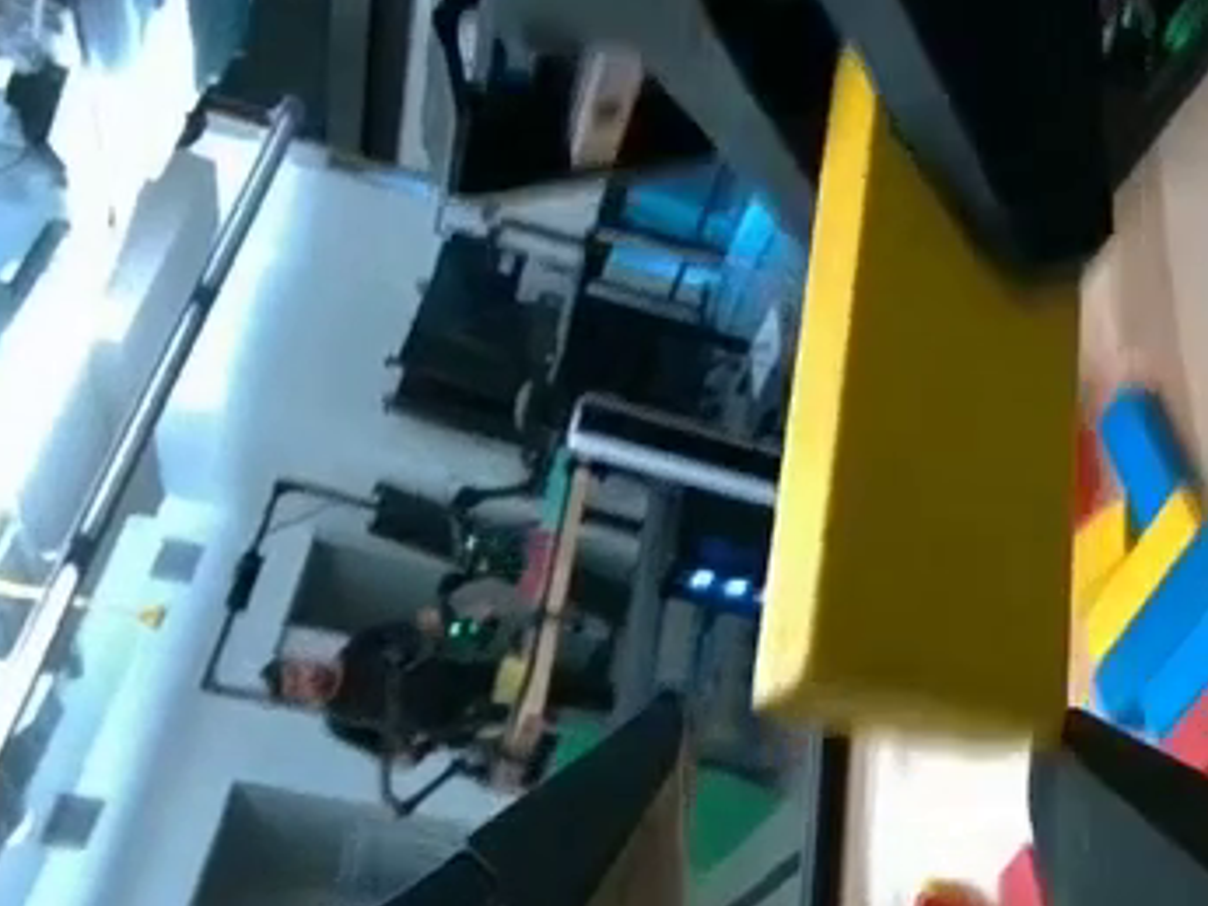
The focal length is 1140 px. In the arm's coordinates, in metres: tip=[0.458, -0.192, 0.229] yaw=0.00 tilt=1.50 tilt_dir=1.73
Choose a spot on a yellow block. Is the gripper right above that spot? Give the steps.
Yellow block: pixel (919, 550)
Going straight down, the gripper lands: right of the picture
Gap right in the picture: about 0.021 m, ignoring height (the point only appears left of the landing spot because of the viewpoint)
Gap up in the picture: about 0.004 m
Picture right, in the arm's axes = (cos(yaw), sin(yaw)) = (cos(0.00), sin(0.00)) = (1.000, 0.000)
Picture up, in the arm's axes = (-sin(yaw), cos(yaw)) = (0.000, 1.000)
Move = gap right * picture right + gap up * picture up = 0.021 * (1.000, 0.000) + 0.004 * (0.000, 1.000) = (0.021, 0.004) m
New position = tip + move = (0.458, -0.192) + (0.021, 0.004) = (0.479, -0.188) m
Distance to move = sqrt(0.021^2 + 0.004^2) = 0.021 m
Lined up (within 0.02 m)? 0.021 >= 0.02, so no
